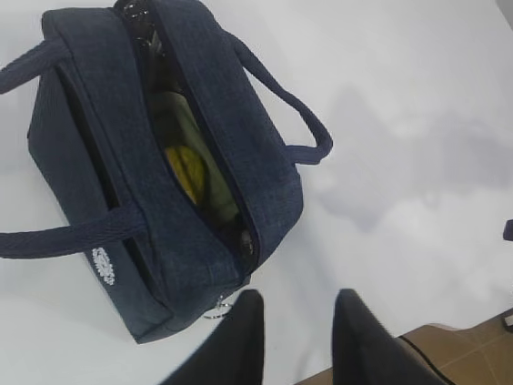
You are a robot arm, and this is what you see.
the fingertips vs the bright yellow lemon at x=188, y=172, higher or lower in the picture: lower
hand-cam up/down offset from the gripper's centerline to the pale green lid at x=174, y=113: up by 0.9 cm
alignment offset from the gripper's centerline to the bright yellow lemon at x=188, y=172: left by 8.7 cm; down by 3.0 cm
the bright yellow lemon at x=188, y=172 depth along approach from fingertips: 24.5 cm
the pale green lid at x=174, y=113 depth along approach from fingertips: 29.3 cm
